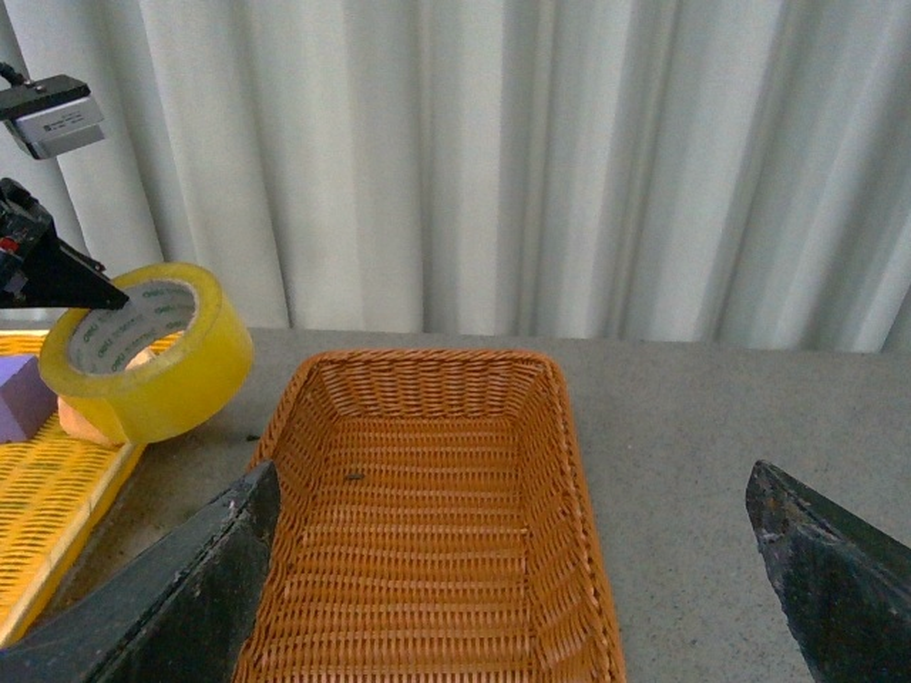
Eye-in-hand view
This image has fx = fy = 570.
range the tape located at (153, 401) to the brown basket located at (437, 555): 218 millimeters.
the tape located at (153, 401) width estimate: 105 millimeters.
larger camera distance the tape located at (153, 401) or the brown basket: The brown basket.
